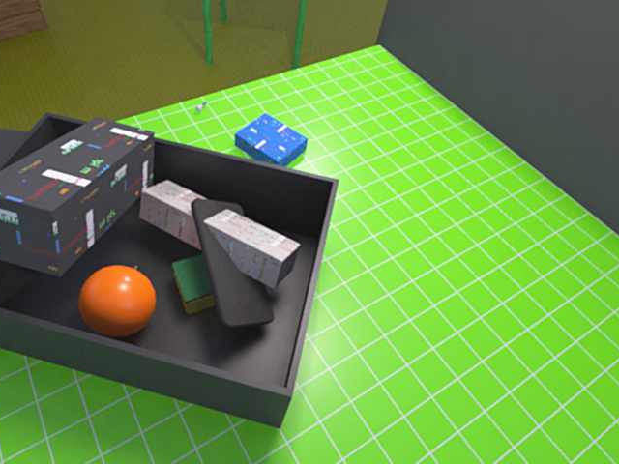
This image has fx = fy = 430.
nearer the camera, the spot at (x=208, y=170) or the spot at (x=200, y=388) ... spot at (x=200, y=388)
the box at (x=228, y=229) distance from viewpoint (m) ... 0.483
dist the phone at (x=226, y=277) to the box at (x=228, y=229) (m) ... 0.056
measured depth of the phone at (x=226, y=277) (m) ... 0.469
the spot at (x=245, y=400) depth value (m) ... 0.396
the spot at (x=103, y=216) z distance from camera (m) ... 0.411
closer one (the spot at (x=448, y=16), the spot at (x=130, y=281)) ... spot at (x=130, y=281)
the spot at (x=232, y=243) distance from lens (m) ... 0.478
